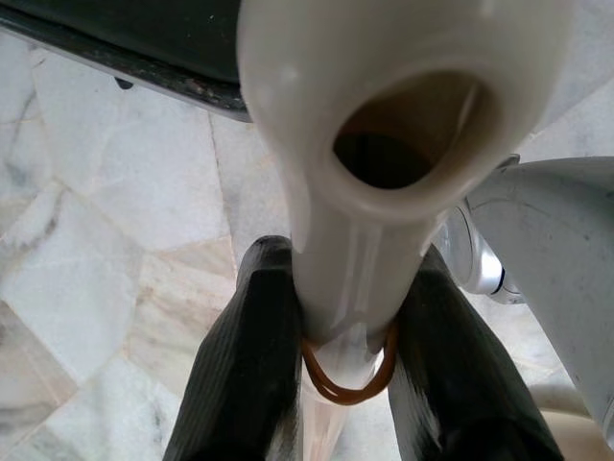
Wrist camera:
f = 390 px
I'd like the distance from the camera to point x=36, y=237.
(A) 64.5 in
(B) 31.0 in
(B) 31.0 in
I'd like the distance from the camera to point x=447, y=55.
(A) 5.0 in
(B) 10.5 in
(C) 2.4 in
(D) 21.8 in
(C) 2.4 in
I'd like the distance from the camera to point x=176, y=368.
(A) 7.3 in
(B) 11.8 in
(C) 31.0 in
(D) 19.1 in
(C) 31.0 in
I'd like the distance from the camera to point x=69, y=355.
(A) 22.8 in
(B) 32.6 in
(C) 15.9 in
(D) 11.1 in
(B) 32.6 in
I'd like the distance from the camera to point x=142, y=301.
(A) 44.8 in
(B) 30.3 in
(C) 20.5 in
(B) 30.3 in
I'd like the distance from the camera to point x=106, y=240.
(A) 11.4 in
(B) 7.0 in
(C) 18.5 in
(D) 29.9 in
(D) 29.9 in
